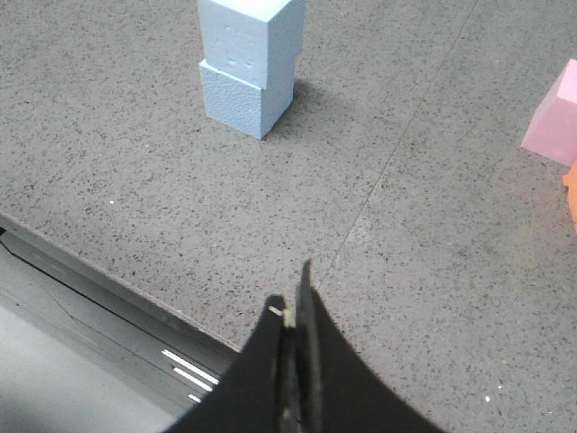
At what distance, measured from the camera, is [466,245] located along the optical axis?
0.351 meters

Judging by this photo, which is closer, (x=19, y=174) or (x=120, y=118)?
(x=19, y=174)

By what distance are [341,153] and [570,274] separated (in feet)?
0.664

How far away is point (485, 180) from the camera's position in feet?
1.278

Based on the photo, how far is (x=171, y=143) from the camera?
39.5 cm

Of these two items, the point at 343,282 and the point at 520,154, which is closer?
the point at 343,282

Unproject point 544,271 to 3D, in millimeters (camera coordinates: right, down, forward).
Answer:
(197, 50, 341)

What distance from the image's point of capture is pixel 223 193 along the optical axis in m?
0.368

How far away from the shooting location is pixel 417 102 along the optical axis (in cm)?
44.3

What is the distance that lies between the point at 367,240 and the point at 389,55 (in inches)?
9.35

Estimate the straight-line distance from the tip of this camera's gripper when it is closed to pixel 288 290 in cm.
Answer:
20.7

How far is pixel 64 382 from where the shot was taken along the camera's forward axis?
1064 millimetres

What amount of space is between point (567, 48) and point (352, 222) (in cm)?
36.2

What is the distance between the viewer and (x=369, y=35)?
50.1 centimetres

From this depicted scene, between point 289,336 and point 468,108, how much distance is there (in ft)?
1.341

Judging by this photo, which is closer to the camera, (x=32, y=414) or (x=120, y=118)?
(x=120, y=118)

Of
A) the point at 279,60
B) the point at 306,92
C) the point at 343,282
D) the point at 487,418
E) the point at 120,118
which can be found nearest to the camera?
the point at 487,418

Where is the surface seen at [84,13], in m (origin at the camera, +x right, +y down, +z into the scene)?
(-0.222, -0.212, 0.495)

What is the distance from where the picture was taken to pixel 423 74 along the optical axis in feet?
1.532

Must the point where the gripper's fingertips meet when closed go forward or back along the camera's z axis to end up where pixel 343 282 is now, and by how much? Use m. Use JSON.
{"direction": "forward", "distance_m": 0.211}

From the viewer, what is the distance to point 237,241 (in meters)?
0.342

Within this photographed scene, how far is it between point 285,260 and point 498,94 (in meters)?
0.292

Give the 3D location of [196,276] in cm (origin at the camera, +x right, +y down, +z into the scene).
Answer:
(-6.5, 5.1, 32.4)

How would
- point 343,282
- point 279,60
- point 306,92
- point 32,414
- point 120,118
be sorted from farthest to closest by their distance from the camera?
1. point 32,414
2. point 306,92
3. point 120,118
4. point 279,60
5. point 343,282

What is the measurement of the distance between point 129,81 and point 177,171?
0.126 m

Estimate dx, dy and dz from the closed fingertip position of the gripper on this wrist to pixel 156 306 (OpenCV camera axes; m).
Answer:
(-0.094, 0.038, 0.196)

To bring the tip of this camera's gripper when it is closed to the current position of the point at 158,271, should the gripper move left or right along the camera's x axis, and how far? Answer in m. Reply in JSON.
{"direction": "left", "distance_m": 0.096}
